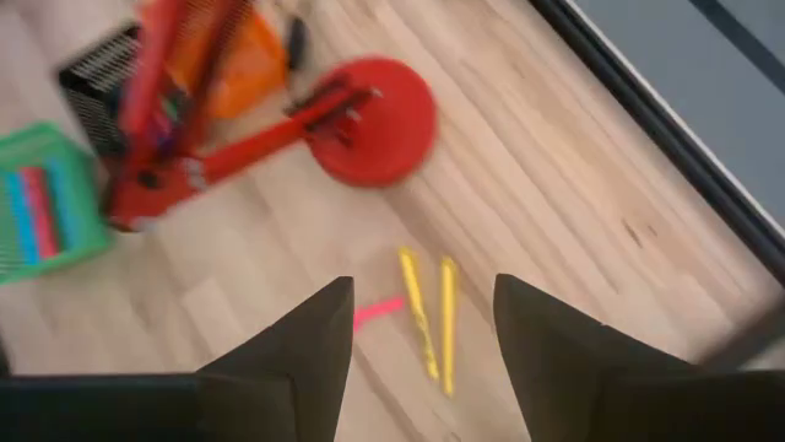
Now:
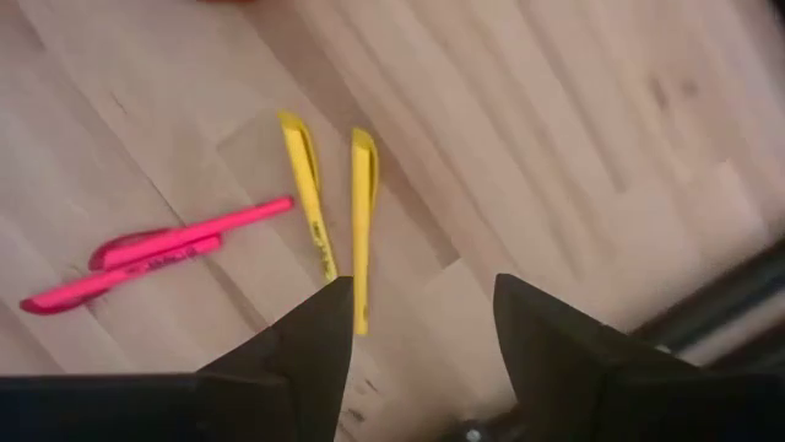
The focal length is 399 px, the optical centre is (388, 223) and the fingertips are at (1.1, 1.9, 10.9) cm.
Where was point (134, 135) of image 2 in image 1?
[310, 259]
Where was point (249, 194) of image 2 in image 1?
[377, 296]
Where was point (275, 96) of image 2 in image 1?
[395, 237]
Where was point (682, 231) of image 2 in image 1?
[666, 321]
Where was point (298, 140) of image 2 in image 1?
[408, 261]
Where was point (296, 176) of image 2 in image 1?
[406, 283]
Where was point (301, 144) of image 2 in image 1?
[409, 263]
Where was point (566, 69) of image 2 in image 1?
[569, 219]
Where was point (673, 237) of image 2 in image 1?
[661, 325]
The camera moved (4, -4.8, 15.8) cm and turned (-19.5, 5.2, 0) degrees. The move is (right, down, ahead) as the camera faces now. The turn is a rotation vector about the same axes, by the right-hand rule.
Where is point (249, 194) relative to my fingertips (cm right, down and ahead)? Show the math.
Match in image 1: (377, 296)
Lens distortion: small
Without the rotation = (377, 296) rotated by (19.5, -5.2, 0) degrees = (340, 159)
Parallax in x = 340 - 249 = 91 px
Pixels from centre = 340 - 388 = -48 px
Depth = (focal length * move right - pixels from centre * move ahead) / parallax = (399 * 4 - (-48) * 15.8) / 91 = (1596 - (-758.4)) / 91 = 2354.4 / 91 = 25.9 cm
Right of the camera = (x - centre x) * depth / focal length = (249 - 388) * 25.9 / 399 = -9.0 cm
Down from the camera = (y - centre y) * depth / focal length = (194 - 223) * 25.9 / 399 = -1.9 cm
Offset = (right, down, depth) - fingertips = (-9.0, -1.9, 25.9) - (1.1, 1.9, 10.9) = (-10.1, -3.8, 15.0) cm
Between the fingers? no
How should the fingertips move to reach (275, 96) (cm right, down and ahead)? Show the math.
Match in image 1: (395, 237)
Lens distortion: small
Without the rotation = (395, 237) rotated by (19.5, -5.2, 0) degrees = (358, 97)
Parallax in x = 358 - 275 = 83 px
Pixels from centre = 358 - 388 = -30 px
Depth = (focal length * move right - pixels from centre * move ahead) / parallax = (399 * 4 - (-30) * 15.8) / 83 = (1596 - (-474)) / 83 = 2070 / 83 = 24.9 cm
Right of the camera = (x - centre x) * depth / focal length = (275 - 388) * 24.9 / 399 = -7.1 cm
Down from the camera = (y - centre y) * depth / focal length = (96 - 223) * 24.9 / 399 = -7.9 cm
Offset = (right, down, depth) - fingertips = (-7.1, -7.9, 24.9) - (1.1, 1.9, 10.9) = (-8.2, -9.8, 14.0) cm
Between the fingers? no
